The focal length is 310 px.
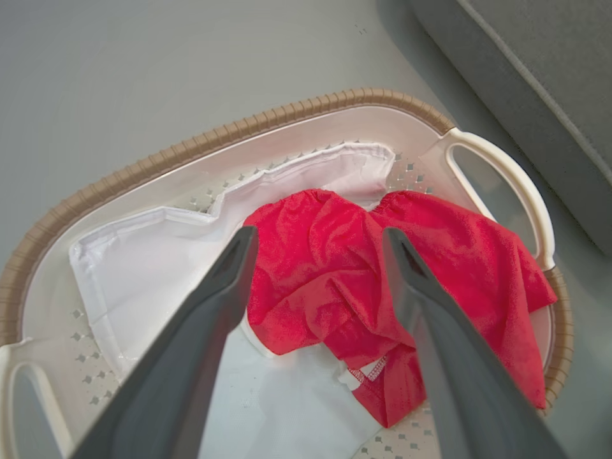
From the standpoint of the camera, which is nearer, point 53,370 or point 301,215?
point 53,370

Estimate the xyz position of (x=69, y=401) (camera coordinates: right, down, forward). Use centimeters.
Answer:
(-12.0, 8.7, 15.7)

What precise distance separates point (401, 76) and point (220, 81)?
0.243 meters

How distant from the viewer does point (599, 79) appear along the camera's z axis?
0.256m

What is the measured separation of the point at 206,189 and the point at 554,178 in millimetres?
393

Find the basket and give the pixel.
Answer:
(502, 179)

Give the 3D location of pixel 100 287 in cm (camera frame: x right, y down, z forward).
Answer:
(-12.1, 3.4, 18.4)

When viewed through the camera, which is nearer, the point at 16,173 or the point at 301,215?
the point at 301,215

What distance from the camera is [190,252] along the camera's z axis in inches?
9.38

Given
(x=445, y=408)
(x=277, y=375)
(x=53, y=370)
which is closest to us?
(x=445, y=408)

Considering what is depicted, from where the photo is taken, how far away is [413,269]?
3.46 inches

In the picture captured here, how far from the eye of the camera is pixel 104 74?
1.110ft

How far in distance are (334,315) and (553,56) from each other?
316 millimetres

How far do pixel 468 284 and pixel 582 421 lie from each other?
307 millimetres

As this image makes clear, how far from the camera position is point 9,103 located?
310 mm

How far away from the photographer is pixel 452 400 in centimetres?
6.1

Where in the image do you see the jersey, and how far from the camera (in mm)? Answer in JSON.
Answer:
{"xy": [343, 279], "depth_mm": 221}

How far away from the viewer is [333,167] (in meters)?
0.264

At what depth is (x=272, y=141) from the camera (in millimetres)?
210
